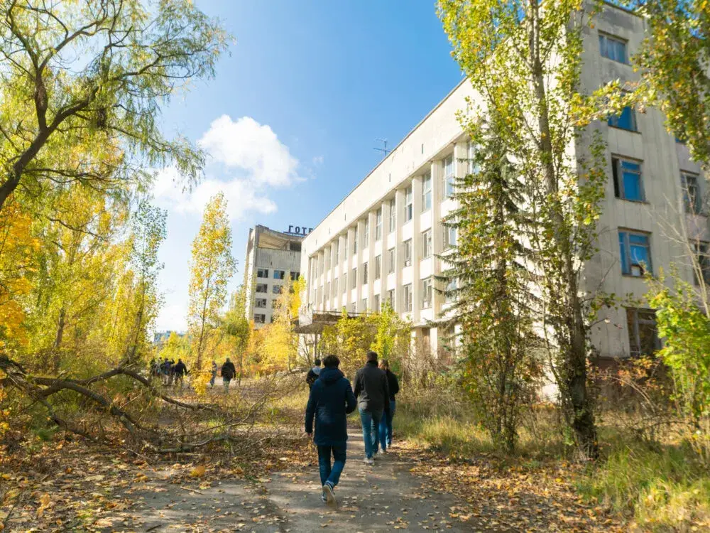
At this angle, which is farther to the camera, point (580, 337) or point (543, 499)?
point (580, 337)

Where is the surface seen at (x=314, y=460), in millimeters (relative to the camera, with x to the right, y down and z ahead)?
(-737, 3569, 8625)

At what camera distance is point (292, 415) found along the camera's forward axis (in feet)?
37.5

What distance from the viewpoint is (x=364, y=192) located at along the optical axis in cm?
3878

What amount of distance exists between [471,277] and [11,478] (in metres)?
8.06

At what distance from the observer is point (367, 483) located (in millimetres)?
7117

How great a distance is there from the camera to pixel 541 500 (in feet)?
21.0

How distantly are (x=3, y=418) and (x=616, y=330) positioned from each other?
1878 cm

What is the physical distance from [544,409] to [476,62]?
825 centimetres

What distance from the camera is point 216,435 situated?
8.98 meters

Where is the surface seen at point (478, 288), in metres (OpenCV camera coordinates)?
(2.33, 0.42, 8.86)

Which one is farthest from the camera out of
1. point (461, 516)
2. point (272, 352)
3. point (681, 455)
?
point (272, 352)

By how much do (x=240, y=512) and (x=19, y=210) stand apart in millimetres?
9695

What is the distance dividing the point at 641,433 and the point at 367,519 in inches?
193

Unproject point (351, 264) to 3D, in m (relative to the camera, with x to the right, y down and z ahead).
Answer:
(-0.28, -0.15, 40.84)

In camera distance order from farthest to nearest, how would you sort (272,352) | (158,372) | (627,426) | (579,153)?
(272,352)
(579,153)
(158,372)
(627,426)

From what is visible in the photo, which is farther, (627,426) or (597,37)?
(597,37)

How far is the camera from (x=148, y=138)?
11.0 m

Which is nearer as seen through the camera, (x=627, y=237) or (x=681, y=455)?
(x=681, y=455)

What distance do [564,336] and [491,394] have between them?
1.75 metres

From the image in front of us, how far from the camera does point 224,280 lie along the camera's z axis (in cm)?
2453

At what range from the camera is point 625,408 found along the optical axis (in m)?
10.6

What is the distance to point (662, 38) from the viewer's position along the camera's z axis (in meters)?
8.24
